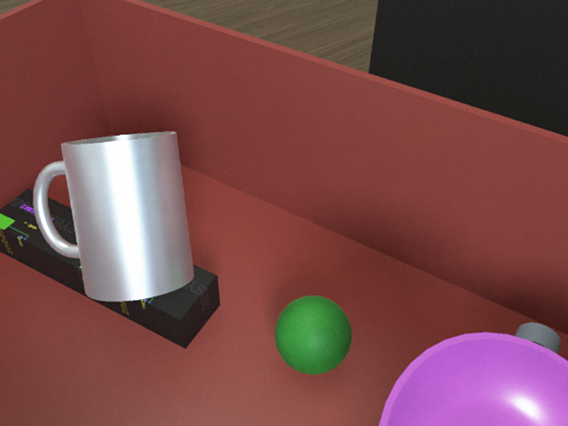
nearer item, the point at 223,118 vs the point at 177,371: the point at 177,371
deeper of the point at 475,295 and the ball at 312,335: the point at 475,295
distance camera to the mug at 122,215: 36.8 centimeters
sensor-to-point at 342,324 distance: 40.8 centimeters
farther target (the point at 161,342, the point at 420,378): the point at 161,342
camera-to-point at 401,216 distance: 48.2 centimeters
